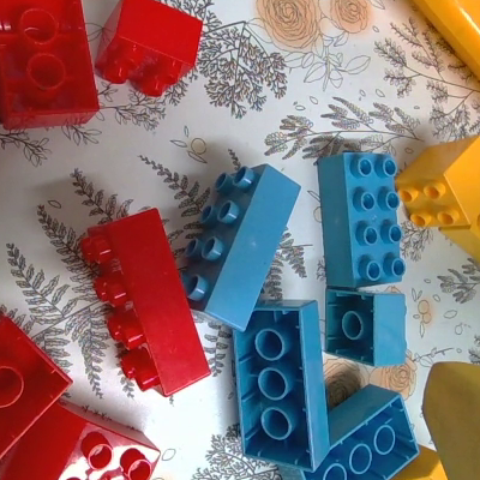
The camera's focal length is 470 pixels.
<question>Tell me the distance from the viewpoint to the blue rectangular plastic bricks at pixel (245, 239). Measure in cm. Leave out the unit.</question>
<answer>17.8</answer>
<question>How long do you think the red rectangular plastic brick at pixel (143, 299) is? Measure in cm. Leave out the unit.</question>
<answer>6.3</answer>
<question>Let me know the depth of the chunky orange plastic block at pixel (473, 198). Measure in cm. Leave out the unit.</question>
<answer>23.6</answer>
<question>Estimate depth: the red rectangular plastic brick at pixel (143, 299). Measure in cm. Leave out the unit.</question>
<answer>16.0</answer>
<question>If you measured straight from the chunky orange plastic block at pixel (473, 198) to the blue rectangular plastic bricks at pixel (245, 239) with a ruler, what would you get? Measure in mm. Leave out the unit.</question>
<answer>138</answer>
